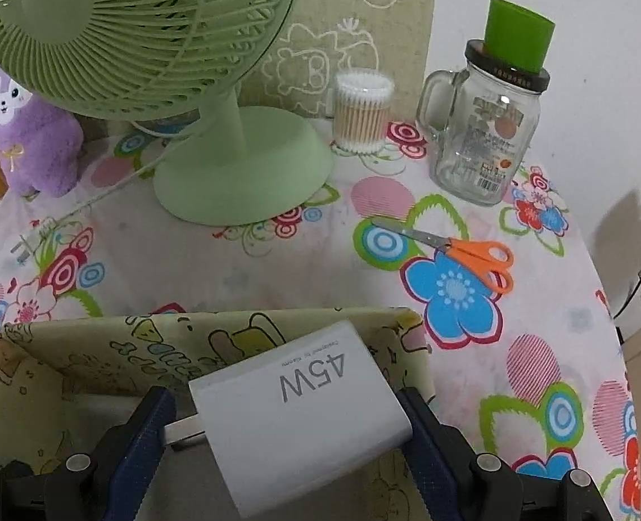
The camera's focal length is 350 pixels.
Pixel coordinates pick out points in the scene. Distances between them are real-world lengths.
Operator: The point at 15,296 to the point at 496,77, how far? No need to be exact. Answer in a sentence.
Robot: The estimated distance from the point at 496,77 to the point at 15,296 is 451 mm.
Operator: How much distance separates the camera from the point at 15,296? No need to be exact. Answer in a sentence.
Robot: The distance from the camera to the point at 15,296 comes out to 232 mm.
Operator: Looking at this photo, is the point at 233,510 or the point at 111,270 farther from where the picture was taken? Answer in a sentence.
Robot: In terms of distance to the camera, between the point at 233,510 and the point at 111,270 the larger belongs to the point at 111,270.
Operator: Is the point at 373,181 more distant from the camera than 130 mm? True or false?
Robot: True.
